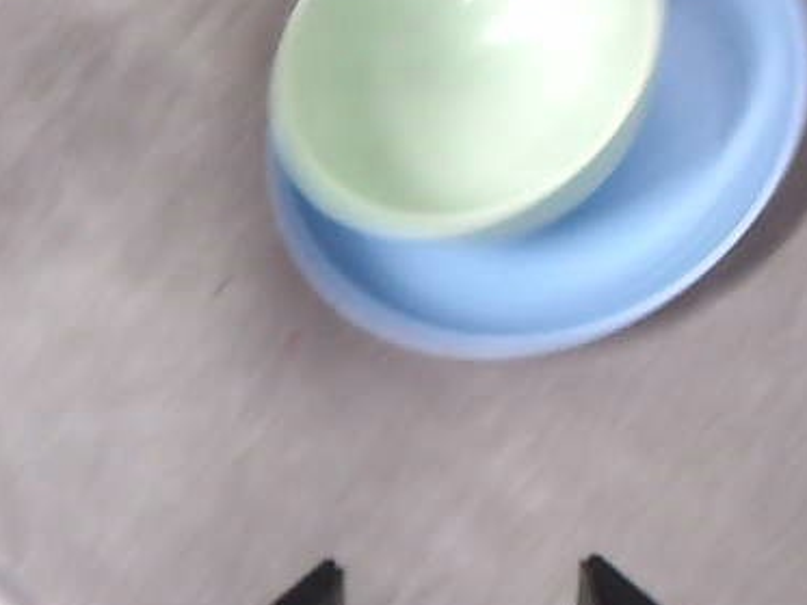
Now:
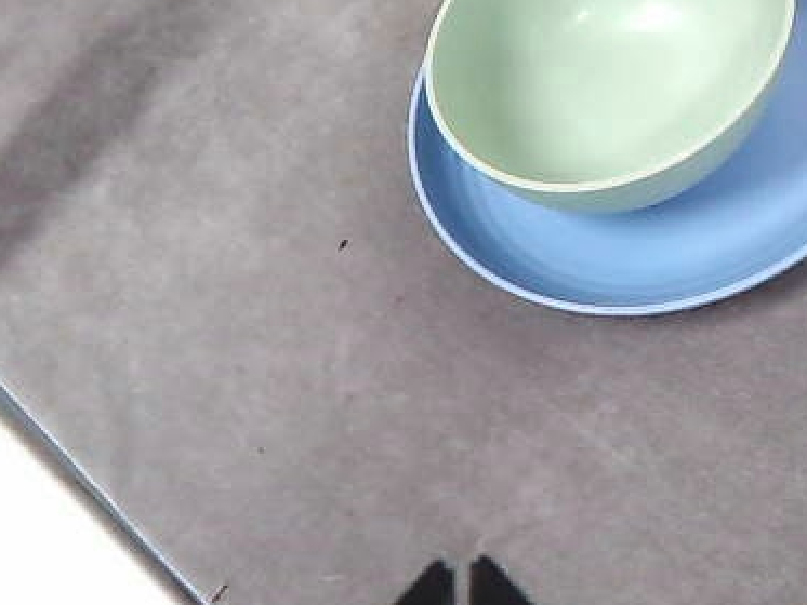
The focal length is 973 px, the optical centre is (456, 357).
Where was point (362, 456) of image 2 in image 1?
[264, 521]
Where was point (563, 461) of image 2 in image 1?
[476, 508]
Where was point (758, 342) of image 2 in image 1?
[666, 362]
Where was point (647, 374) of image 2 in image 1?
[556, 406]
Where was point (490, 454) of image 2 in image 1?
[399, 507]
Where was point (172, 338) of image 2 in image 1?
[48, 407]
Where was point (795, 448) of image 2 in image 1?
[714, 474]
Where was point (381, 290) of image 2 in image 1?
[269, 336]
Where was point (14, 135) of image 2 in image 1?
out of view
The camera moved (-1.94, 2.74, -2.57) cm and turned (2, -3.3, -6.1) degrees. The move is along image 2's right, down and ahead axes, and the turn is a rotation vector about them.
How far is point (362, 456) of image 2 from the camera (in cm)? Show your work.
In image 1: (264, 521)
Lens distortion: small
Corrected for the turn = (264, 521) rotated by (-2, 3.3, 6.1) degrees = (303, 536)
Shift in y = 536 - 456 = 80 px
Pixels from centre = 536 - 357 = 179 px
Depth = (focal length * move down - pixels from centre * move ahead) / shift = (973 * 2.74 - 179 * (-2.57)) / 80 = (2666.02 - (-460.03)) / 80 = 3126.05 / 80 = 39.1 cm
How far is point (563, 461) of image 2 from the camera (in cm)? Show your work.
In image 1: (476, 508)
Lens distortion: small
Corrected for the turn = (476, 508) rotated by (-2, 3.3, 6.1) degrees = (514, 548)
Shift in y = 548 - 461 = 87 px
Pixels from centre = 548 - 357 = 191 px
Depth = (focal length * move down - pixels from centre * move ahead) / shift = (973 * 2.74 - 191 * (-2.57)) / 87 = (2666.02 - (-490.87)) / 87 = 3156.89 / 87 = 36.3 cm
